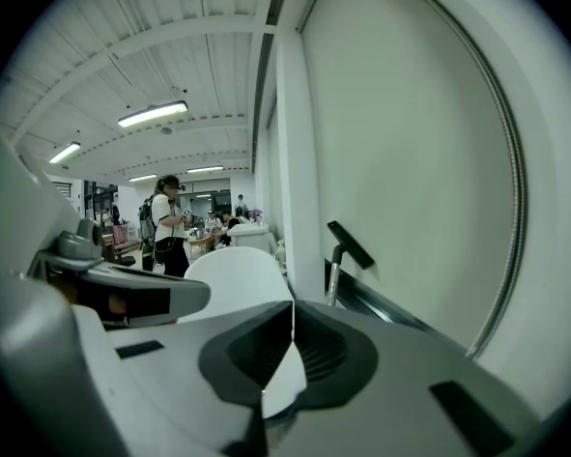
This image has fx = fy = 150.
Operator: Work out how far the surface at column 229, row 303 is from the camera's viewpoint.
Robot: approximately 41.6 inches
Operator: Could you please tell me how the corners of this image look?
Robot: Dark and rounded off
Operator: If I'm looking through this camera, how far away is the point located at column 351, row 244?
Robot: approximately 19.6 inches
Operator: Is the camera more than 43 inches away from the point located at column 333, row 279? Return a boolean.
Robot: false
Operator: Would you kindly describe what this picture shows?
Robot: It is a wide-angle view past a grey and black gripper into a bright indoor room, with a pale wall on the right and several people in the background.
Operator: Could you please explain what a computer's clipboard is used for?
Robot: It temporarily holds copied or cut content so that it can be pasted somewhere else.
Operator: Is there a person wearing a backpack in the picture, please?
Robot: Yes, there is
